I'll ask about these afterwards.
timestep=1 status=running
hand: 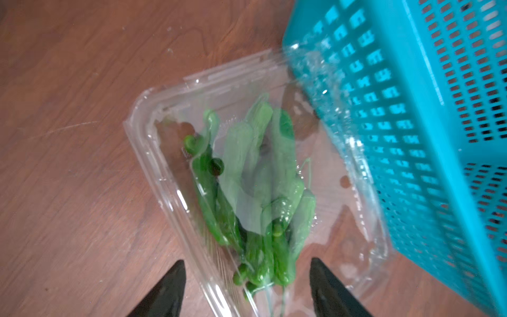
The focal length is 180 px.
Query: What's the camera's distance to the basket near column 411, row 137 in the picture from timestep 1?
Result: 11.2 centimetres
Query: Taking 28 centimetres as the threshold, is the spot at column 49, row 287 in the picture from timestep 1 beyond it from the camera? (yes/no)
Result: no
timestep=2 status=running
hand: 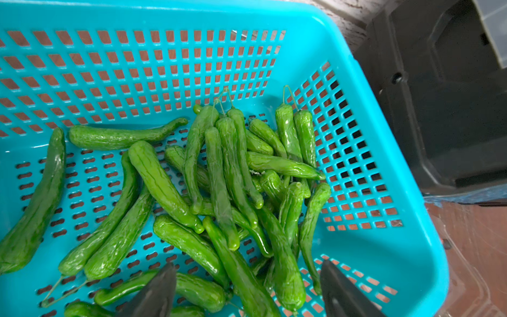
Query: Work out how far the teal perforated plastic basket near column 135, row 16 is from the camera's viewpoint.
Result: 11.6 centimetres
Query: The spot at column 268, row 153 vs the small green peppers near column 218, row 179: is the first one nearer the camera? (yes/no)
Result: no
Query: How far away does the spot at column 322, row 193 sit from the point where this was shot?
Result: 19.1 centimetres
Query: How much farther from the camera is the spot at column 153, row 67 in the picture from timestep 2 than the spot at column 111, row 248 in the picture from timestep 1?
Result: 2.1 centimetres
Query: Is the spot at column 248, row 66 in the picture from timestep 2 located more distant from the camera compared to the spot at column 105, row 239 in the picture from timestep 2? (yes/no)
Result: yes
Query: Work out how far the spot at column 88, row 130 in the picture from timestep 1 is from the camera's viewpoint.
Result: 12.2 centimetres
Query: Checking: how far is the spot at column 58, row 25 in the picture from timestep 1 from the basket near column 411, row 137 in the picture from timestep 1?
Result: 23.7 centimetres
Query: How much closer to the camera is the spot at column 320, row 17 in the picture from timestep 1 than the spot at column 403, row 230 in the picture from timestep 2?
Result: 4.5 centimetres
